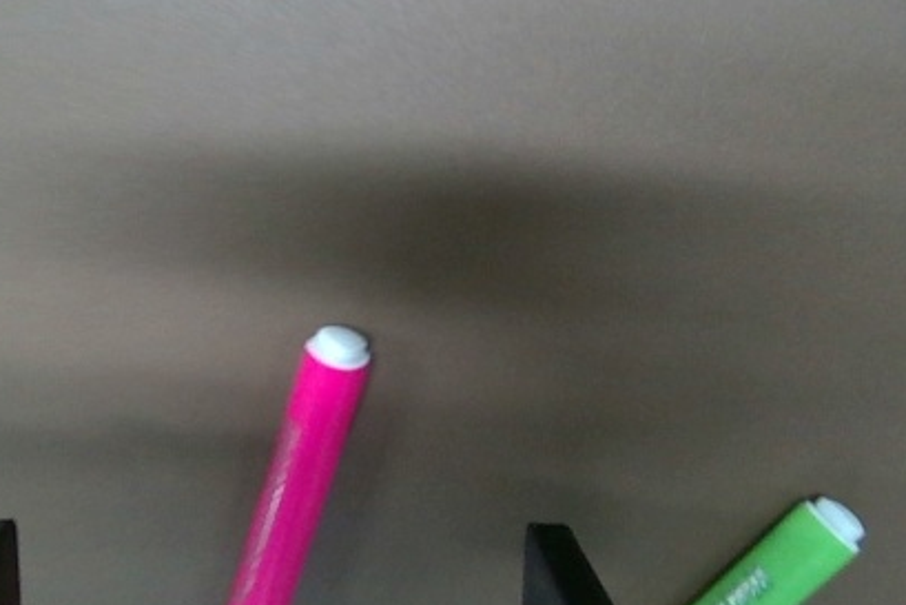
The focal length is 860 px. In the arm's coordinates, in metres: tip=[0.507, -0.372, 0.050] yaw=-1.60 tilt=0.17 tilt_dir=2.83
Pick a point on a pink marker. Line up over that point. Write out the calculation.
Pink marker: pixel (282, 524)
Where the gripper would land: (293, 430)
Error right in the image ~ -0.003 m
Error up in the image ~ -0.025 m
Image right, in the arm's axes = (cos(yaw), sin(yaw)) = (cos(-1.60), sin(-1.60)) = (-0.029, -1.000)
Image up, in the arm's axes = (-sin(yaw), cos(yaw)) = (1.000, -0.029)
Move = error right * image right + error up * image up = -0.003 * (-0.029, -1.000) + (-0.025) * (1.000, -0.029) = (-0.025, 0.004) m
Target = tip + move = (0.507, -0.372) + (-0.025, 0.004) = (0.482, -0.368) m
Distance to move = sqrt((-0.025)**2 + 0.004**2) = 0.025 m
Lined up before the move (within 0.02 m)? 0.025 >= 0.02, so no
